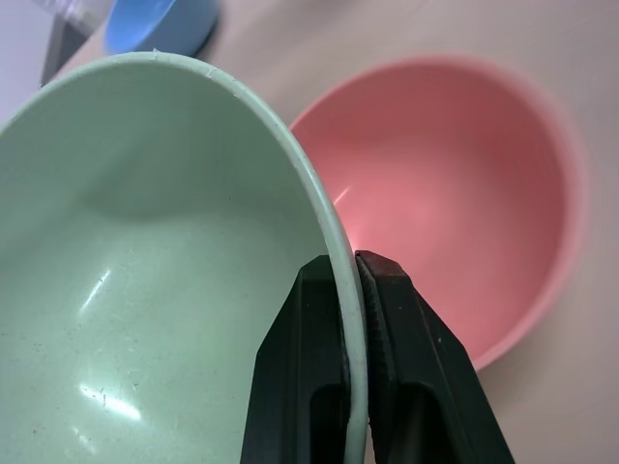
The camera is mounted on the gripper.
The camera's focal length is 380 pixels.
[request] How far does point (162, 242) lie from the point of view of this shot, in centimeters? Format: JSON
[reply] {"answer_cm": 13.3}
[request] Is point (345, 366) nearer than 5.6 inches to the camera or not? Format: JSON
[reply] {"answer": true}
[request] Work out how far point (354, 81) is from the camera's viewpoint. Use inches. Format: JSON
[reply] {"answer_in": 7.0}
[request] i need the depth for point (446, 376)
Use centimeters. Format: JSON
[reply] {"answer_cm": 5.8}
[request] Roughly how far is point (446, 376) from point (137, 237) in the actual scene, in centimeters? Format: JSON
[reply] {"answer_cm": 11.7}
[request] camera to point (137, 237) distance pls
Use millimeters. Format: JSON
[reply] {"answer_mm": 137}
